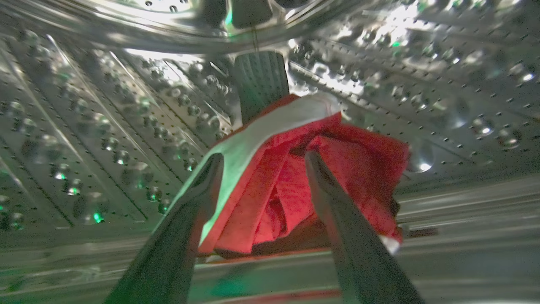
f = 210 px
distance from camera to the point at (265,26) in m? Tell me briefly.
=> About 0.298m from the camera.
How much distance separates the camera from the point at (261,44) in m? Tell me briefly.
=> I'd say 0.306m.
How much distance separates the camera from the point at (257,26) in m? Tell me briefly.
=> Close to 0.296m.
